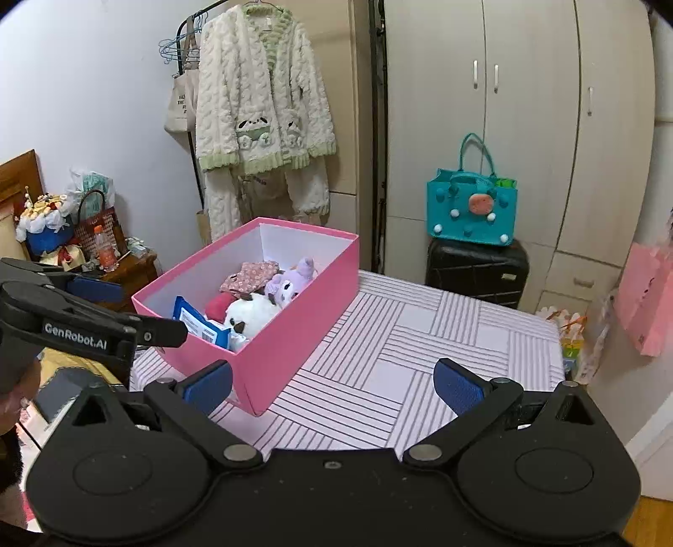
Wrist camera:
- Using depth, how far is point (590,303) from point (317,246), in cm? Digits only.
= 122.6
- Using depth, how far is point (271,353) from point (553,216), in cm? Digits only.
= 111.8
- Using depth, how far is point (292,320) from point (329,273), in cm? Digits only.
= 9.0
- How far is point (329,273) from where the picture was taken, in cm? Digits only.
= 41.0
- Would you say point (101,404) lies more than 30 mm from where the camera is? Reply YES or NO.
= YES.
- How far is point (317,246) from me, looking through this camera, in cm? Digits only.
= 52.0
